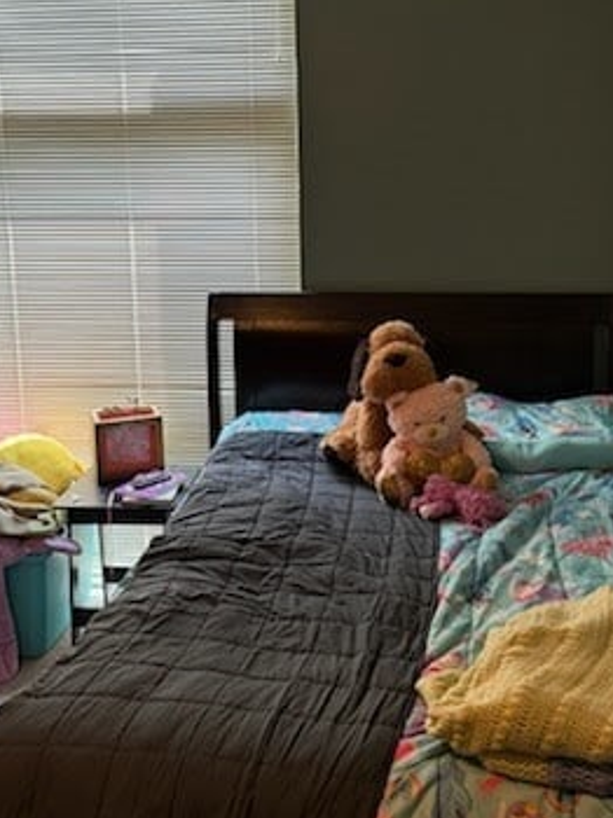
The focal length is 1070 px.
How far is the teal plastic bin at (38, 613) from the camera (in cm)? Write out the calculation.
Opposite edges: (36, 553), (45, 656)
Physical span ≈ 30.0 cm
Span in the image = √((45 − 36)² + (656 − 553)²) = 103 px
Distance from the camera = focal length × physical span / span in the image = 1070 × 30.0 / 103 = 311.7 cm
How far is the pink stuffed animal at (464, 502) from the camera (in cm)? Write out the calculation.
Opposite edges: (416, 496), (506, 513)
Physical span ≈ 21.5 cm
Span in the image = √((506 − 416)² + (513 − 496)²) = 92 px
Distance from the camera = focal length × physical span / span in the image = 1070 × 21.5 / 92 = 250.1 cm
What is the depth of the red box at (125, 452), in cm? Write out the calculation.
Opposite edges: (115, 406), (114, 487)
Physical span ≈ 25.6 cm
Span in the image = √((115 − 114)² + (487 − 406)²) = 81 px
Distance from the camera = focal length × physical span / span in the image = 1070 × 25.6 / 81 = 338.2 cm
